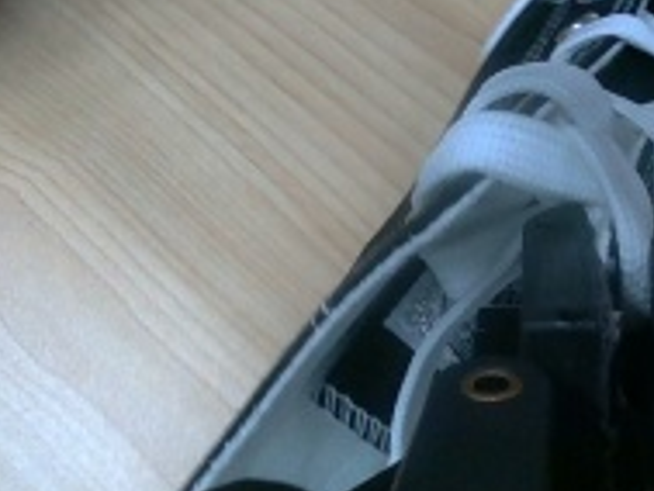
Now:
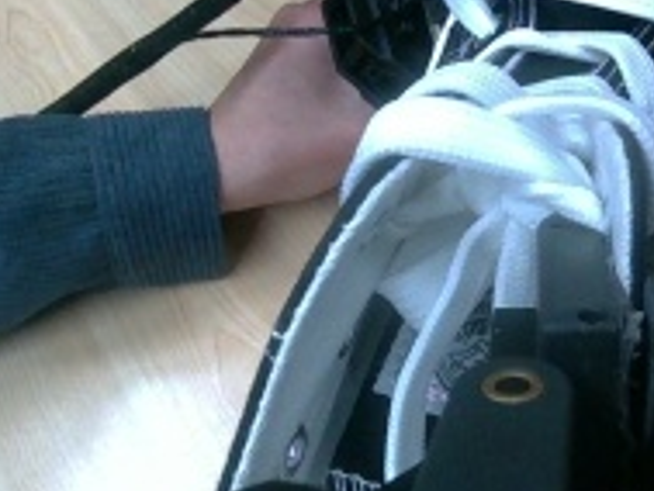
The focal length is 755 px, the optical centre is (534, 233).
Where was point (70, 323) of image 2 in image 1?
out of view
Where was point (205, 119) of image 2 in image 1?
out of view
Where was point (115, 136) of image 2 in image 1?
out of view
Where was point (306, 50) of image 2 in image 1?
out of view
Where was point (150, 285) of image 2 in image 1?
out of view
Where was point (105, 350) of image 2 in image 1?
out of view
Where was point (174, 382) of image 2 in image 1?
out of view
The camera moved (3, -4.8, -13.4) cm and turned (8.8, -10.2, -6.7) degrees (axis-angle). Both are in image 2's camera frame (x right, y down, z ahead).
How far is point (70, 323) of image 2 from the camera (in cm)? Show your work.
Match in image 1: out of view, so can't triangulate
Depth ~ 35.4 cm
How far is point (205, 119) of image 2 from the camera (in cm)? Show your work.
Match in image 1: out of view, so can't triangulate
Depth ~ 32.6 cm
